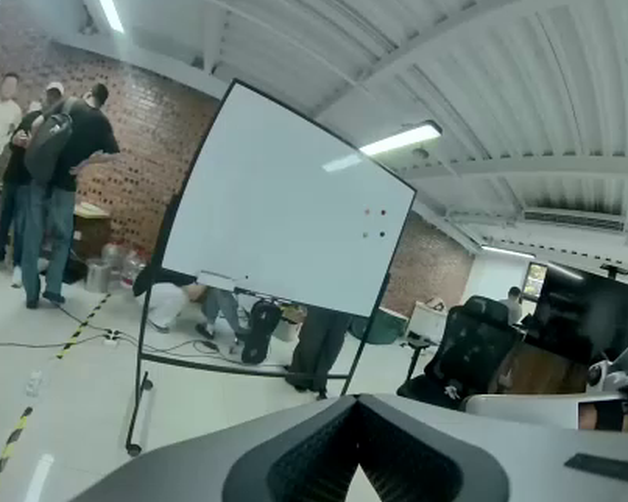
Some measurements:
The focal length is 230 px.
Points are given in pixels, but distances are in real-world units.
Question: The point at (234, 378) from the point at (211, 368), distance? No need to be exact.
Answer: About 70 centimetres apart.

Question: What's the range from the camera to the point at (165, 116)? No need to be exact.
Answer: Roughly 264 centimetres.

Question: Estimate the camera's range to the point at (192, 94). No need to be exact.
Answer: Approximately 273 centimetres.

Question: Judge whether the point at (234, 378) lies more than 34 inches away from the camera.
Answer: Yep

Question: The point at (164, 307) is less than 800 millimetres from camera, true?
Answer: Nope

